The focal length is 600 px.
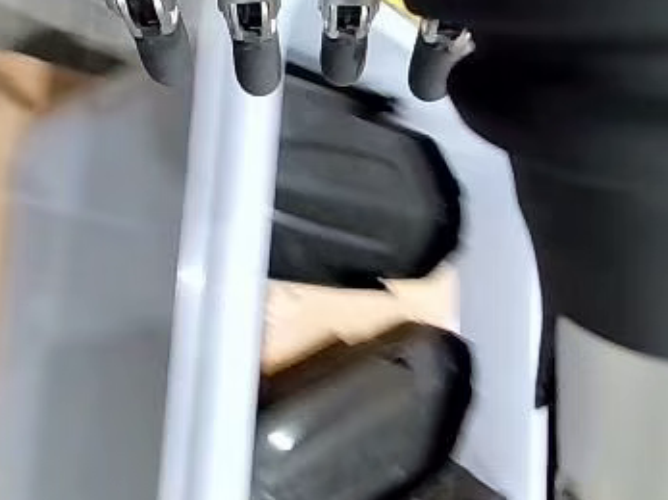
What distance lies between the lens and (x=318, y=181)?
375 mm

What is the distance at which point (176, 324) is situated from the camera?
23.5cm

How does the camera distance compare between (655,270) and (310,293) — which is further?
(310,293)

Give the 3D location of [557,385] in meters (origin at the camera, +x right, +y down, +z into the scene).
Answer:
(0.029, 0.017, 0.082)

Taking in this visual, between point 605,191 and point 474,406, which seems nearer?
point 605,191

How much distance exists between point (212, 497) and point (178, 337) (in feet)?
0.210

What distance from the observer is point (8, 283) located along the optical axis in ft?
1.292

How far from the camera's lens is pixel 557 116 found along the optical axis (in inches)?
2.32

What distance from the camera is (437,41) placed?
0.459 ft

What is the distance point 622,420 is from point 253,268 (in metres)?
0.187

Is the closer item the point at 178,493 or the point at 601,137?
the point at 601,137

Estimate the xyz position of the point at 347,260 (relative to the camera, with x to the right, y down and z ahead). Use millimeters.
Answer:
(8, 7, 404)

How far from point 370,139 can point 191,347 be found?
0.717ft

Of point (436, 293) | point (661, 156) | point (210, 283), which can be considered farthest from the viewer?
point (436, 293)

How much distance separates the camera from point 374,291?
0.428 metres

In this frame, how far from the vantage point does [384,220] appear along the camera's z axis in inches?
16.91

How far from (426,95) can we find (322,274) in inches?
9.06

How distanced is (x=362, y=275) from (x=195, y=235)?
0.198m

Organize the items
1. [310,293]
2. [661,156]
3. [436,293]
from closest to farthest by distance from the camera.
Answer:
[661,156], [310,293], [436,293]

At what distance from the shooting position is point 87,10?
656mm

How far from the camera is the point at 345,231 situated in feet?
1.312

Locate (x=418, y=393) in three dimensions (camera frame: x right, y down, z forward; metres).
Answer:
(0.063, 0.109, 0.475)
